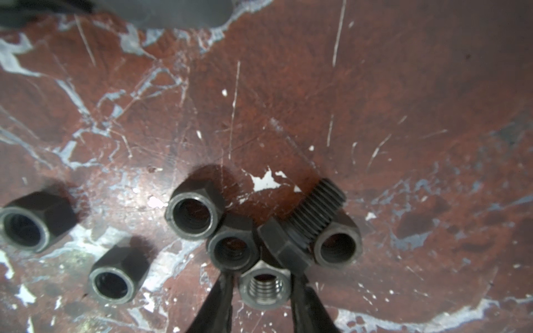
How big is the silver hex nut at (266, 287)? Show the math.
True span ≈ 2.4 cm
Edges: (240, 277), (289, 296)
Span in pixels = sqrt((289 - 240)^2 + (296 - 277)^2) = 53 px
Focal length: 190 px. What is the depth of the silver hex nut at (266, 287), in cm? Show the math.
Distance from the camera = focal length * true span / span in pixels = 190 * 2.4 / 53 = 8.6 cm
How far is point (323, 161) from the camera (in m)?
0.08
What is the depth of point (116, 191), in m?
0.08
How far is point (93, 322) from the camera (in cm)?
10.7
